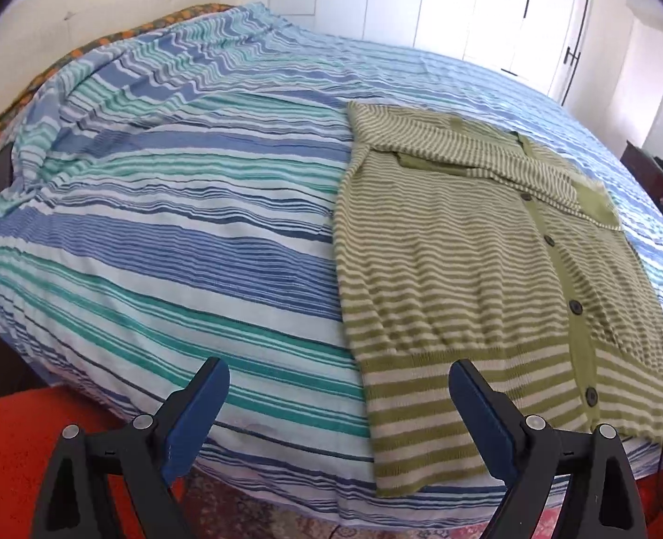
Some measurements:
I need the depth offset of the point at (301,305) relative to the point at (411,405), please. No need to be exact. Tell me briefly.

Something like 4 cm.

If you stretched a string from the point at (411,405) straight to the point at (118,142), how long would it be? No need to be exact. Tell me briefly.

Looks like 53 cm.

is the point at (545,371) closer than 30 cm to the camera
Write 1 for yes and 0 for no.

1

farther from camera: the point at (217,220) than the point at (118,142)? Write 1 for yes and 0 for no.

0

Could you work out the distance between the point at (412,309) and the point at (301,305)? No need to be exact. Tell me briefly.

About 7 cm, straight-line.

